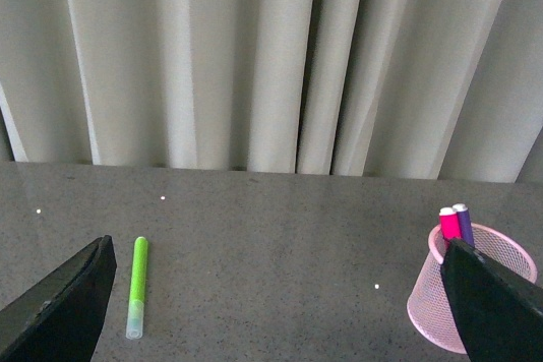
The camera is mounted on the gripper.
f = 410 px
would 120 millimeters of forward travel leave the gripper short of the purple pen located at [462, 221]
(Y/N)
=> Y.
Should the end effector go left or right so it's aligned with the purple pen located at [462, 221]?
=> I'm going with right.
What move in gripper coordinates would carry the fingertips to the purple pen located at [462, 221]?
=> Move 197 millimeters to the right, 157 millimeters down and 218 millimeters forward.
